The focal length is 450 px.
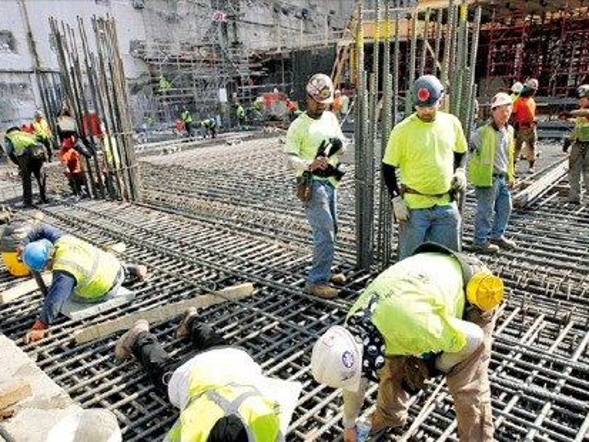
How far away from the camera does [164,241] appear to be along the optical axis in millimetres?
5601

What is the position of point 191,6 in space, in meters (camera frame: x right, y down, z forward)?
(-5.08, -10.60, 22.12)

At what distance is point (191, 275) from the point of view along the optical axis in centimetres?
456

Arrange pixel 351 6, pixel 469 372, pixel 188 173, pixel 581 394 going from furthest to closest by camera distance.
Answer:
1. pixel 351 6
2. pixel 188 173
3. pixel 581 394
4. pixel 469 372

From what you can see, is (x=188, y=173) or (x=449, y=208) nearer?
(x=449, y=208)

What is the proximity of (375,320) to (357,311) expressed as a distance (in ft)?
0.34

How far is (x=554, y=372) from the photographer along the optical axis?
2.81 metres

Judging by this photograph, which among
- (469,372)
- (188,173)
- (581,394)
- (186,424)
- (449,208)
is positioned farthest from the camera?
(188,173)

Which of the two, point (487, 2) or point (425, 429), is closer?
point (425, 429)

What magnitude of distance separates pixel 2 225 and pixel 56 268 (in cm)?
416

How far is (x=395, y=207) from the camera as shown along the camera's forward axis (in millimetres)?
3579

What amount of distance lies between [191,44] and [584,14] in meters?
16.1

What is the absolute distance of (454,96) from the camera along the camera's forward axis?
3886mm

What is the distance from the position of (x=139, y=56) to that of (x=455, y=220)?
1993 cm

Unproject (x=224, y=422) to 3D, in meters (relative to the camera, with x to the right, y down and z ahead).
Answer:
(-0.25, 0.73, 1.63)

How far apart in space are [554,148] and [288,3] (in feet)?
71.9

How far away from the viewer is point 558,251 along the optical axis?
474 centimetres

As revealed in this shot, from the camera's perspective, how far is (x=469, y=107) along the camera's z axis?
3979 mm

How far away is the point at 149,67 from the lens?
2073 centimetres

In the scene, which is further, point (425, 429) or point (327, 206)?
point (327, 206)

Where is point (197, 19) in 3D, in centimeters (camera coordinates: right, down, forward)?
(-488, -1014, 2251)

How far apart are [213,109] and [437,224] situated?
20.4m

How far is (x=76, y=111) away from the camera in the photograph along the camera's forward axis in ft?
24.7
